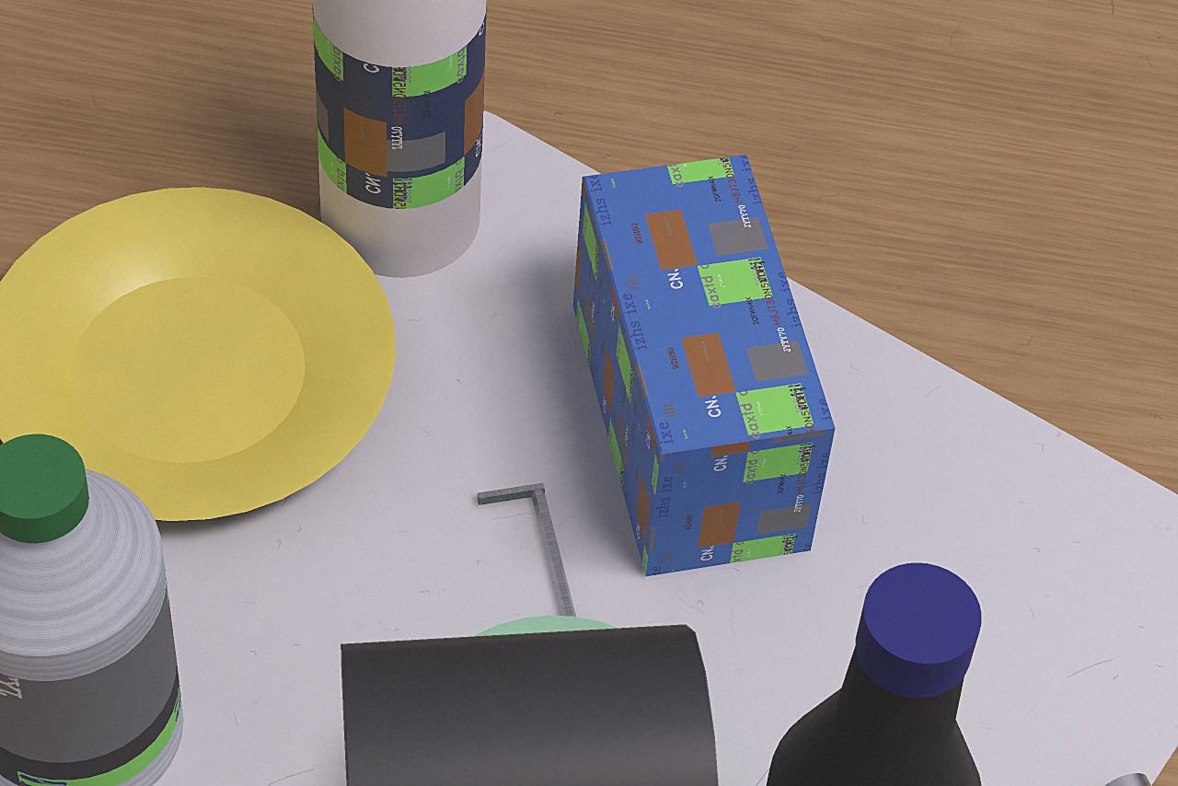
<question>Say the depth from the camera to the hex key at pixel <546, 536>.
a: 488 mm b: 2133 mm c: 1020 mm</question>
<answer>c</answer>
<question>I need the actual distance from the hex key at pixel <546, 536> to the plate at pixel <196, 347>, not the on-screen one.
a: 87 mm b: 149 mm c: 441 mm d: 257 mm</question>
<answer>b</answer>
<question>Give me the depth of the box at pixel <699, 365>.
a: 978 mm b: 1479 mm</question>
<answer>a</answer>
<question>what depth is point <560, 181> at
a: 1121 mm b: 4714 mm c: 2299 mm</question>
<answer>a</answer>
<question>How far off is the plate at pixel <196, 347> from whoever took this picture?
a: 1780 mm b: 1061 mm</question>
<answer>b</answer>
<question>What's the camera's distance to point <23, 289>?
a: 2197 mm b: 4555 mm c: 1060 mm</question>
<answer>c</answer>
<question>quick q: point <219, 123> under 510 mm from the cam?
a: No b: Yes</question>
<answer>a</answer>
